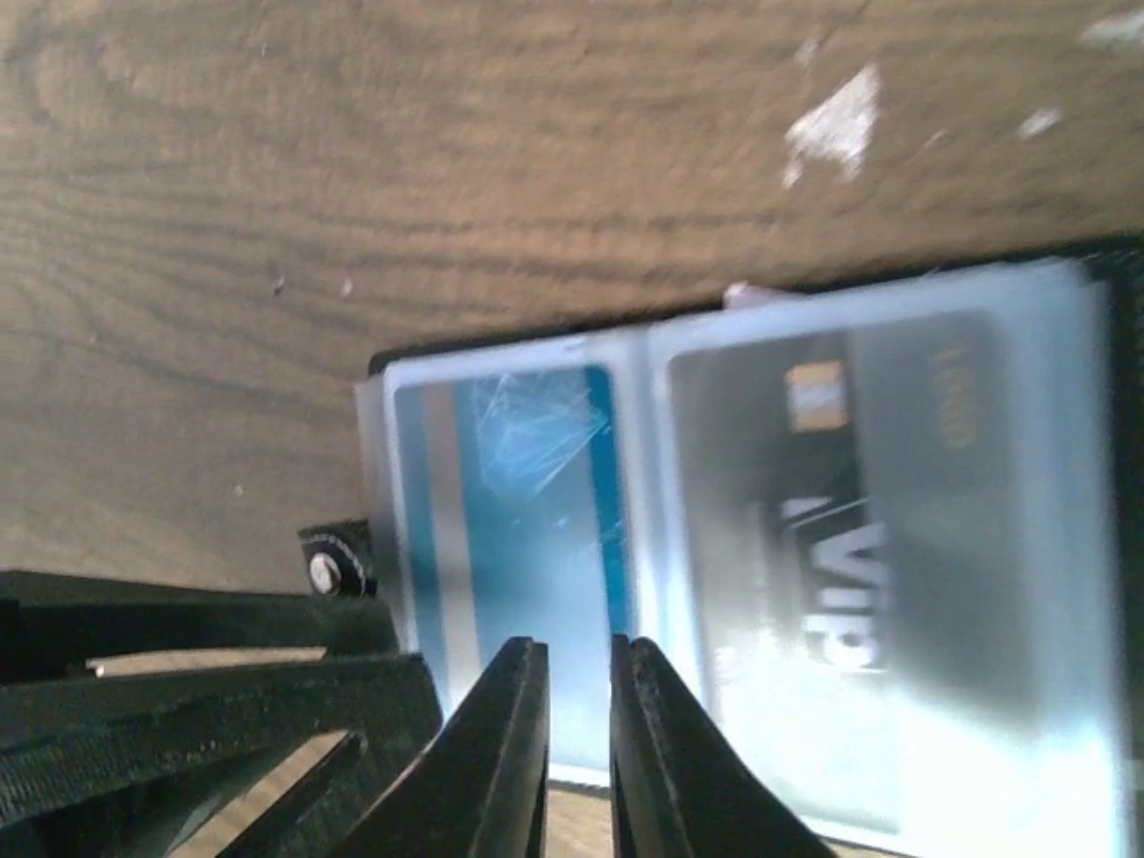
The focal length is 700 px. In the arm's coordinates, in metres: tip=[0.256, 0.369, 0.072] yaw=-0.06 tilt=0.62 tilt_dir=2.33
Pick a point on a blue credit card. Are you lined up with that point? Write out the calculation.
Blue credit card: pixel (513, 546)
Going straight down, the gripper lands at: (681, 606)
Error right in the image ≈ -0.039 m
Error up in the image ≈ 0.008 m
Image right, in the arm's axes = (cos(yaw), sin(yaw)) = (cos(-0.06), sin(-0.06)) = (0.998, -0.060)
Image up, in the arm's axes = (-sin(yaw), cos(yaw)) = (0.060, 0.998)
Move = error right × image right + error up × image up = -0.039 × (0.998, -0.060) + 0.008 × (0.060, 0.998) = (-0.038, 0.010) m
New position = tip + move = (0.256, 0.369) + (-0.038, 0.010) = (0.218, 0.379) m
Distance to move = √((-0.038)² + 0.010²) = 0.039 m
Lined up (within 0.02 m)? 0.039 ≥ 0.02, so no
